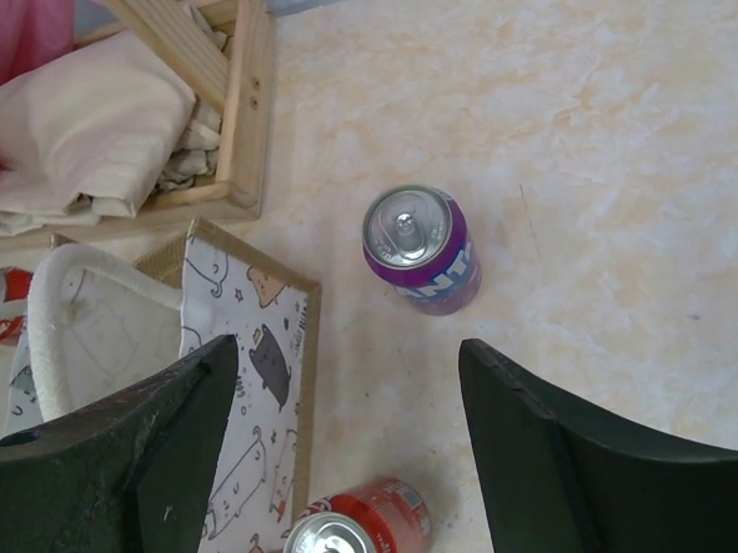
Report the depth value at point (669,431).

12.4 inches

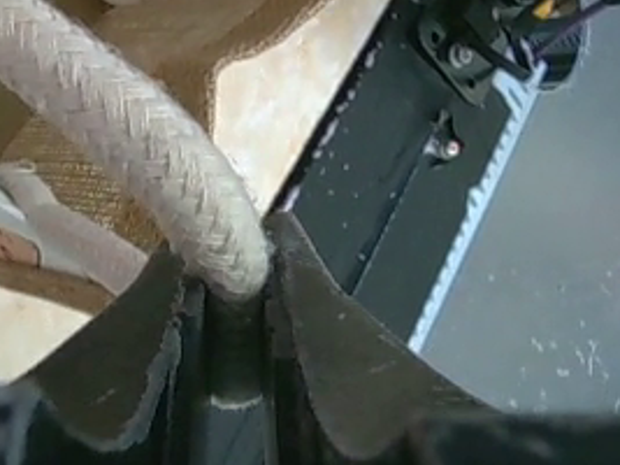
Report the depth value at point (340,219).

18.7 inches

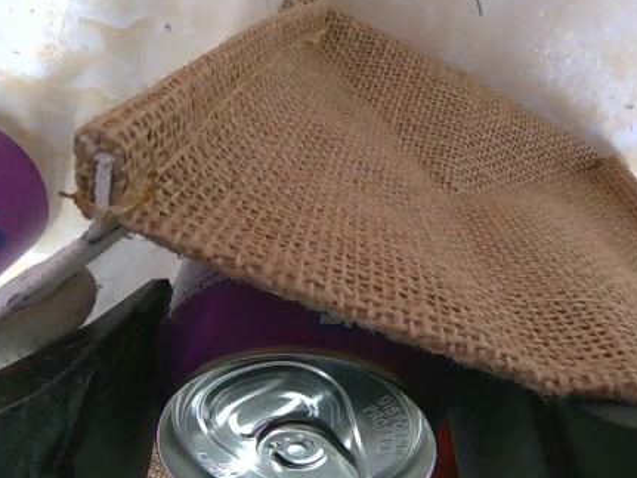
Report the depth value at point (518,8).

7.6 inches

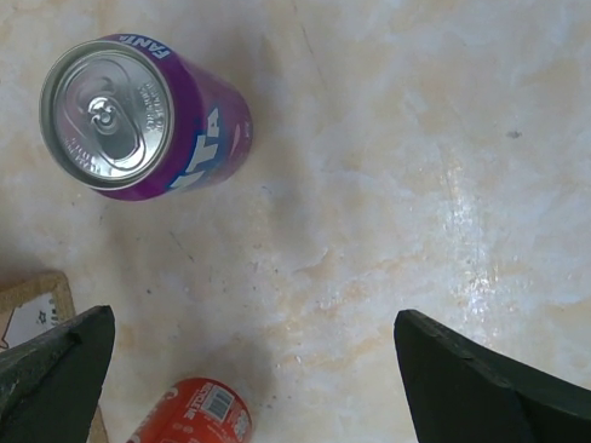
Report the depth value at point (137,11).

11.1 inches

